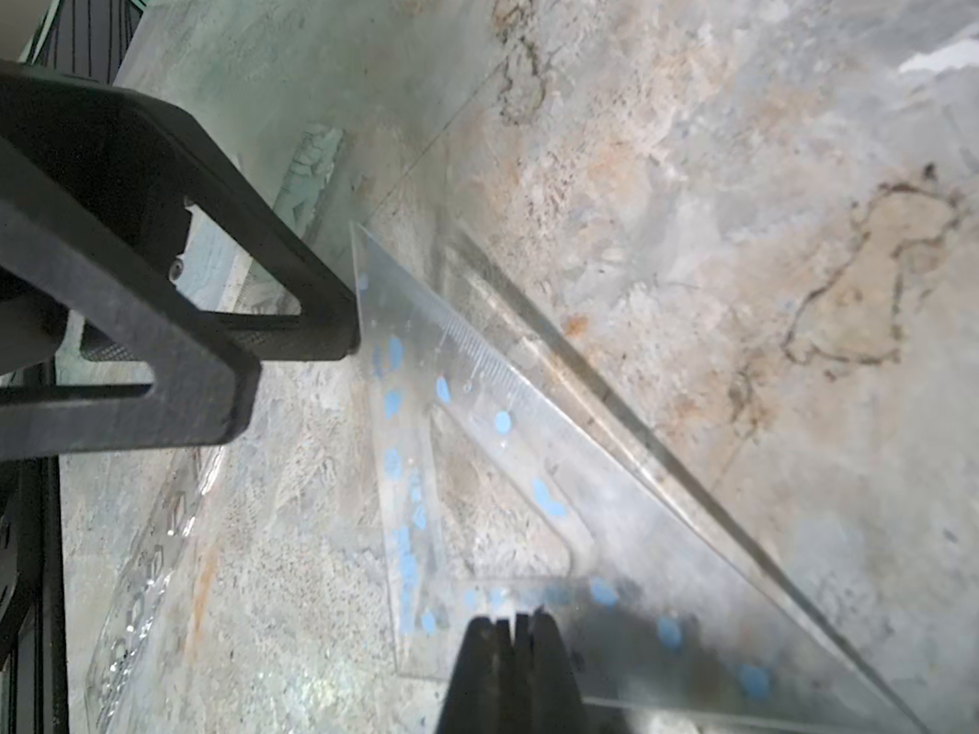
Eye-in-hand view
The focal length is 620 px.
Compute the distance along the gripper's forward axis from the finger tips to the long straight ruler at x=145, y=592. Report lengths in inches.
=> 3.2
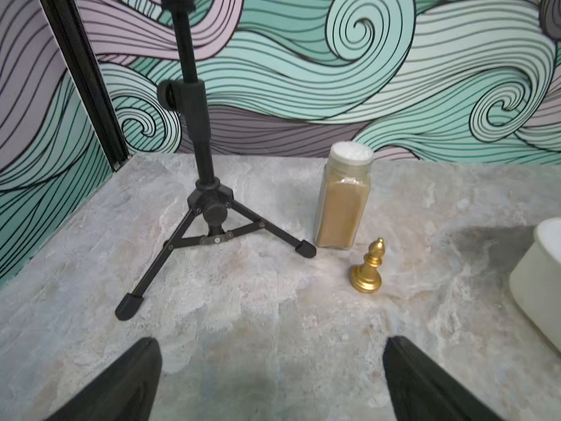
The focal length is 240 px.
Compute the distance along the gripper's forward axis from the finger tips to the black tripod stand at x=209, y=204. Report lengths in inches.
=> 6.7
